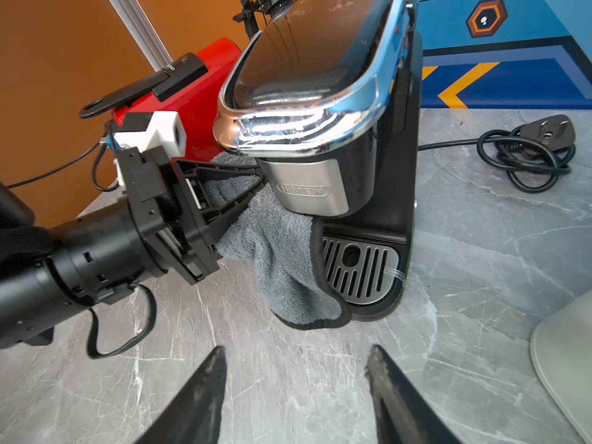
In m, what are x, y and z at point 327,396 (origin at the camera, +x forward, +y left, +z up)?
(0.243, -0.030, -0.157)

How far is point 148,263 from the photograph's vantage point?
173 millimetres

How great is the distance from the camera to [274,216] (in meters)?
0.175

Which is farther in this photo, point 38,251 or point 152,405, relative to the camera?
point 152,405

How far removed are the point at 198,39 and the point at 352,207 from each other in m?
0.676

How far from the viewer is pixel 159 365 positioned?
31.2cm

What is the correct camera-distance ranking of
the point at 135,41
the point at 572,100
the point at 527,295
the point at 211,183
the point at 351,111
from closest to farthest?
the point at 351,111, the point at 211,183, the point at 527,295, the point at 572,100, the point at 135,41

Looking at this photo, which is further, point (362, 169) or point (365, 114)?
point (362, 169)

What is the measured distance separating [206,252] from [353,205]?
11.3 centimetres

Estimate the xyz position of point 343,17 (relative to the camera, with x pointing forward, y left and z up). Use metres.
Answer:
(0.132, -0.026, 0.103)

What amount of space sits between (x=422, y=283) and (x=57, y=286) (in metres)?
0.311

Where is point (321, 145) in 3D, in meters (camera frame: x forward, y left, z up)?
(0.111, -0.011, 0.032)

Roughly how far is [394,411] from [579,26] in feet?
1.650

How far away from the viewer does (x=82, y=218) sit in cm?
17.0

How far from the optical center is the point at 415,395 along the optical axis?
0.219ft

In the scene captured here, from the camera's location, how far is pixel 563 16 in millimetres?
312

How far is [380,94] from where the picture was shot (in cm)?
10.9

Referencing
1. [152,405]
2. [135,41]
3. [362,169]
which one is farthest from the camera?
[135,41]

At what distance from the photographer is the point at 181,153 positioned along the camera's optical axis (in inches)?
9.50

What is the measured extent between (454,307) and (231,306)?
259mm

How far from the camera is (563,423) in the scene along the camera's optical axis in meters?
0.187

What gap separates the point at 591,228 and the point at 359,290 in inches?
9.67

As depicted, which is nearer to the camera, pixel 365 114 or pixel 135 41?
pixel 365 114
